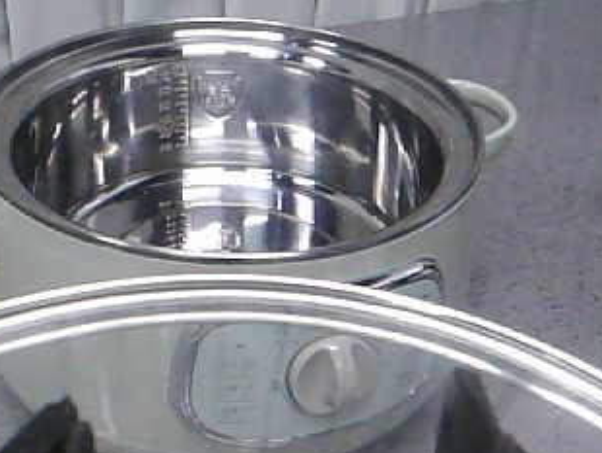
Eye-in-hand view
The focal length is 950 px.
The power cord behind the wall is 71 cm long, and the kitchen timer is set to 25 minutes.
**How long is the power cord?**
71 cm

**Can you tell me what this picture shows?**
An open, pale electric cooker with a shiny metal interior sits on a speckled gray surface, with a clear, metal-rimmed lid in front of it.

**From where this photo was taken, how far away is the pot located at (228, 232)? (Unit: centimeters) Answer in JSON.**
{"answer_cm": 53.6}

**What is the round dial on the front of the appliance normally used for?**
Choosing a setting

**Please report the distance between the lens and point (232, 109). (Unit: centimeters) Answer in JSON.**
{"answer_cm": 54.9}

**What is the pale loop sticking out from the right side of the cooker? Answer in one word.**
Handle

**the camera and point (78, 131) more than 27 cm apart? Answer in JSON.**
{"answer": true}

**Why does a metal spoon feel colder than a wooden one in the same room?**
Metal conducts heat away from your hand faster than wood does.

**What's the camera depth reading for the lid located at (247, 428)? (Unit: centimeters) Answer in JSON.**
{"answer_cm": 39.3}

